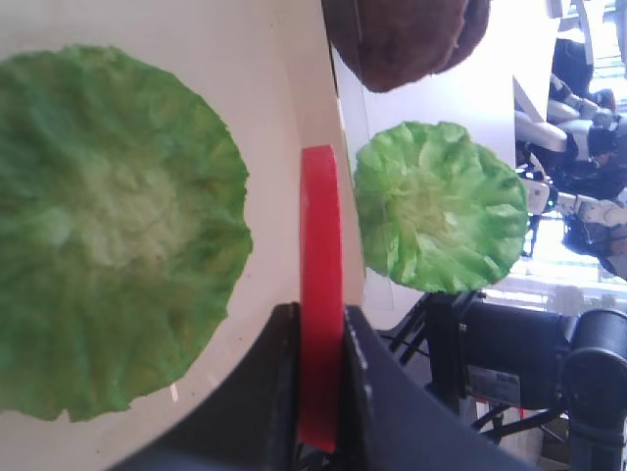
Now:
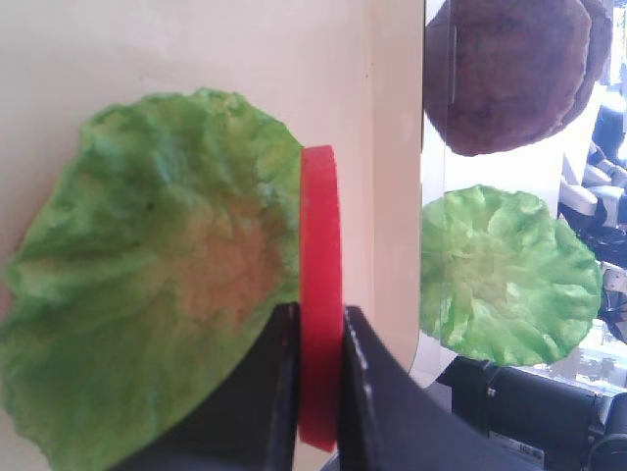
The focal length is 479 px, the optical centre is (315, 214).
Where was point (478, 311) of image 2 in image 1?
[424, 245]
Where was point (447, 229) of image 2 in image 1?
[382, 169]
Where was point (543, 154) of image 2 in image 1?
[489, 94]
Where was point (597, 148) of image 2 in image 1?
[562, 84]
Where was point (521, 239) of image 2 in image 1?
[450, 169]
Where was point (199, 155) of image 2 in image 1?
[84, 110]
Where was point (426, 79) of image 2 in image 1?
[334, 26]
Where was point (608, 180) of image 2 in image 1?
[577, 114]
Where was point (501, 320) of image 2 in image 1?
[445, 248]
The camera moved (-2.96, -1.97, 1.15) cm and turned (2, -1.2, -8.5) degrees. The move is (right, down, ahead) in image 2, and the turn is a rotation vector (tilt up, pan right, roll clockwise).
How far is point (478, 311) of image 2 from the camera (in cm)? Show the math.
Match in image 1: (424, 245)
Lens distortion: small
Corrected for the turn = (424, 245) rotated by (-2, 1.2, 8.5) degrees = (428, 279)
Shift in x = 428 - 478 = -50 px
Pixels from centre = 428 - 315 = 113 px
Depth = (focal length * move right - pixels from centre * move ahead) / shift = (479 * (-2.96) - 113 * 1.15) / (-50) = (-1417.84 - 129.95) / (-50) = -1547.79 / (-50) = 31.0 cm
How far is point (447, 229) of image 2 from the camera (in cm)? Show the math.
Match in image 1: (382, 169)
Lens distortion: small
Corrected for the turn = (382, 169) rotated by (-2, 1.2, 8.5) degrees = (397, 197)
Shift in x = 397 - 447 = -50 px
Pixels from centre = 397 - 315 = 82 px
Depth = (focal length * move right - pixels from centre * move ahead) / shift = (479 * (-2.96) - 82 * 1.15) / (-50) = (-1417.84 - 94.3) / (-50) = -1512.14 / (-50) = 30.2 cm
